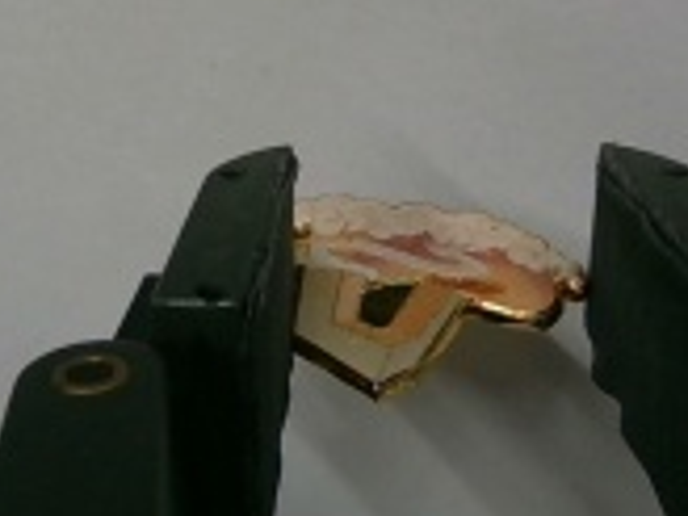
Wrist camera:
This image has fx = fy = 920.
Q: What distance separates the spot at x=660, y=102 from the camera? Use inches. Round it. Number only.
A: 5
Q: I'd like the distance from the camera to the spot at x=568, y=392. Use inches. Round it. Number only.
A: 5
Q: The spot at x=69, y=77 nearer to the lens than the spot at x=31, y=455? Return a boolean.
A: False
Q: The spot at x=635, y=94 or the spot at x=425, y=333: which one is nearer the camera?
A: spot at x=425, y=333
